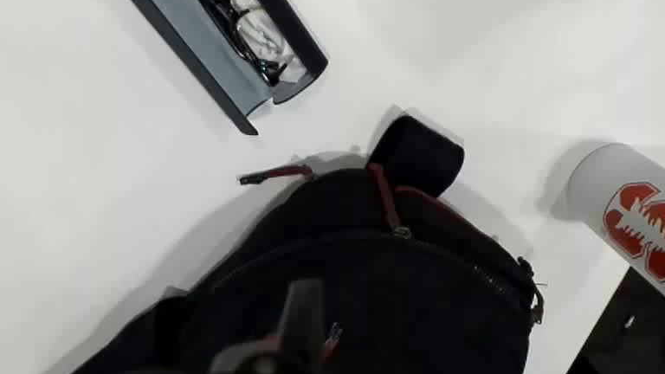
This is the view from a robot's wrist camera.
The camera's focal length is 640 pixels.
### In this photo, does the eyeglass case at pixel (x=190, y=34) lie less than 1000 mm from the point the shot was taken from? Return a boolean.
True

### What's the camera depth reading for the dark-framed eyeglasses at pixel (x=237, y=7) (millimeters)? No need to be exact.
500

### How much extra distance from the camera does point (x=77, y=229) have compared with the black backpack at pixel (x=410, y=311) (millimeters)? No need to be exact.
136

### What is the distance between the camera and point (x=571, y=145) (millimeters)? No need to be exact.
622

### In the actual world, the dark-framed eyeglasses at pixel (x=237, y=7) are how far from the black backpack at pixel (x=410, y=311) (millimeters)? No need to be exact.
264

